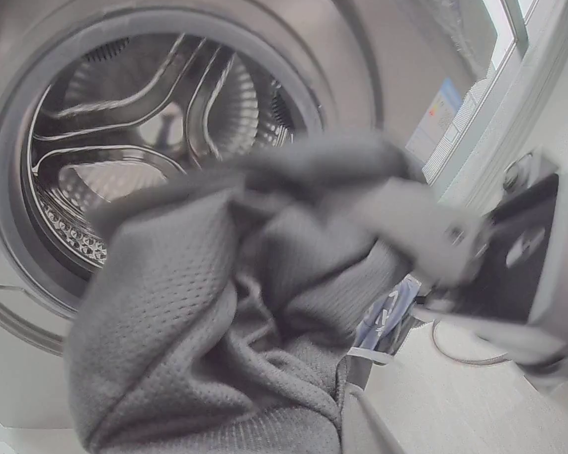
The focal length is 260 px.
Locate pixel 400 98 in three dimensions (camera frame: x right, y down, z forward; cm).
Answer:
(12.1, -14.3, 24.8)

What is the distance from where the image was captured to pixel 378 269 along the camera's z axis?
0.088 metres

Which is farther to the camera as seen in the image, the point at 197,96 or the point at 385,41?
the point at 197,96

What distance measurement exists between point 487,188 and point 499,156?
0.898ft

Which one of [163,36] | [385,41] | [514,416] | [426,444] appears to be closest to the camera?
[385,41]

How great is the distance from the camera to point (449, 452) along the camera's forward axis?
1.660 ft

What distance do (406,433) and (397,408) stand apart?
0.088 metres

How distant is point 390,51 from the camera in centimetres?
21.0

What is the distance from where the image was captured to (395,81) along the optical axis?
23.3 cm

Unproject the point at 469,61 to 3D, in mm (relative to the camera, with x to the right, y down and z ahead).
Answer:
(218, -214, 239)

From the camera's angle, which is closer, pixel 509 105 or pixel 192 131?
pixel 192 131

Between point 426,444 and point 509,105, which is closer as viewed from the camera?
point 426,444

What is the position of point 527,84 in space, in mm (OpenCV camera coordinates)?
(1645, -1068, 1193)

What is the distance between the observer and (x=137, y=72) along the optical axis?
36.5 cm

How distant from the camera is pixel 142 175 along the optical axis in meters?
0.466

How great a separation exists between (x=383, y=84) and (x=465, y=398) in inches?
45.49

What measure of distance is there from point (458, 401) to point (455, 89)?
107.2 cm

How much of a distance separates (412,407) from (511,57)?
2.381 metres

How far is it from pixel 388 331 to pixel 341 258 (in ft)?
2.090

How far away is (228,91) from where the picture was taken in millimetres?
450

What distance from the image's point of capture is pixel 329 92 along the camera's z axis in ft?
0.736

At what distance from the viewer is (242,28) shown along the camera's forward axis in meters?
0.163

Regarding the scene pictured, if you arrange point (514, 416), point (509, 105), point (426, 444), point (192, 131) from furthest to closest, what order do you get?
point (509, 105)
point (514, 416)
point (426, 444)
point (192, 131)
